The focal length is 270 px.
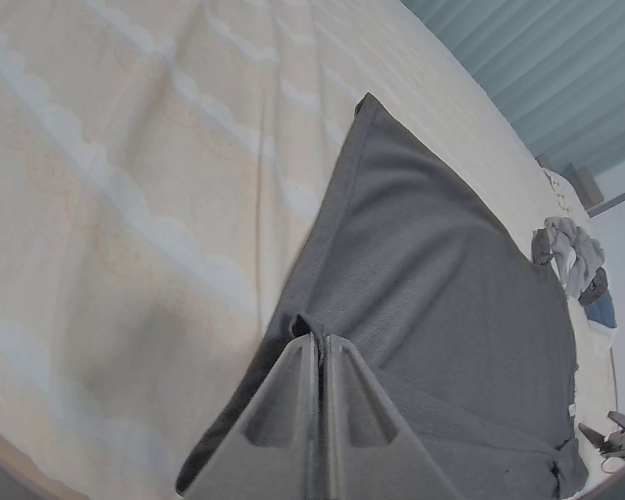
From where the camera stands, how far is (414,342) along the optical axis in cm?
16.2

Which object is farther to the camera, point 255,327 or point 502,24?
point 502,24

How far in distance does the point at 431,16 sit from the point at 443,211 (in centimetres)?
146.9

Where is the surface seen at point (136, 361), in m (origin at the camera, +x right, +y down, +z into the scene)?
(-0.066, 0.044, 0.090)

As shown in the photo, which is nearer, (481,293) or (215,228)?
(215,228)

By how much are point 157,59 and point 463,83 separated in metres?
0.89

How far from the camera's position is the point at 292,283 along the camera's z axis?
0.447 feet

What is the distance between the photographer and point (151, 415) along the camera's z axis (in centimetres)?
8.7

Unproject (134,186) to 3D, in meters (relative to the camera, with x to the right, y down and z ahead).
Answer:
(-0.079, -0.025, 0.104)

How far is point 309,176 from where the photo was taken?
16.8 centimetres

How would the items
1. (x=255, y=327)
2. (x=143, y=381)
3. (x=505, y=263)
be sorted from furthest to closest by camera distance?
(x=505, y=263)
(x=255, y=327)
(x=143, y=381)

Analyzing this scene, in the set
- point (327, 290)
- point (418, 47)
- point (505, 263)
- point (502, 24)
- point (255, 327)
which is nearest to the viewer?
point (255, 327)

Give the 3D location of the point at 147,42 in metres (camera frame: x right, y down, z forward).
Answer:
(-0.107, -0.126, 0.122)

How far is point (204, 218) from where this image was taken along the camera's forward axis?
0.399 ft

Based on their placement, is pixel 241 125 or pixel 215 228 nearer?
pixel 215 228

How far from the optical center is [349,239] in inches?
6.57

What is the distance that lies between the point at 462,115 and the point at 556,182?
1.17 metres

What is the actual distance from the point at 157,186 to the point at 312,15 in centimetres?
29.8

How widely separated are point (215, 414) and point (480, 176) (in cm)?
44.5

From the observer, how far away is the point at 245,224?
0.437ft

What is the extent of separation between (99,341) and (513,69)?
181.1cm

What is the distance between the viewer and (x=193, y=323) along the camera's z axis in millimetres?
107

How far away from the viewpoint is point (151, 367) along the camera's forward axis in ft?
0.30
